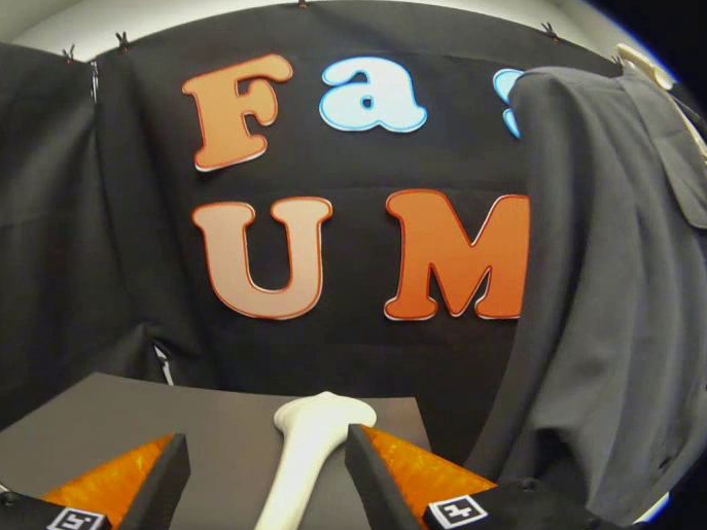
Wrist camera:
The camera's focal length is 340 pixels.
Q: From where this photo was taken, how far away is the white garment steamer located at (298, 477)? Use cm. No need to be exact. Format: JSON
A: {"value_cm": 24}
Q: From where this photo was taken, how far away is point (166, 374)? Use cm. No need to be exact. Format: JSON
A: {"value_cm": 90}
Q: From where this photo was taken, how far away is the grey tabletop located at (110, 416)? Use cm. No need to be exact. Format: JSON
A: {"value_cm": 32}
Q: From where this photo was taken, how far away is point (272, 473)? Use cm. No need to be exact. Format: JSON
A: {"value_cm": 27}
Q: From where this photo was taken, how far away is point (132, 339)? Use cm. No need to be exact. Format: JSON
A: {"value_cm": 79}
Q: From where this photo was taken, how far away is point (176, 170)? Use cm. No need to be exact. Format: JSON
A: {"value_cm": 79}
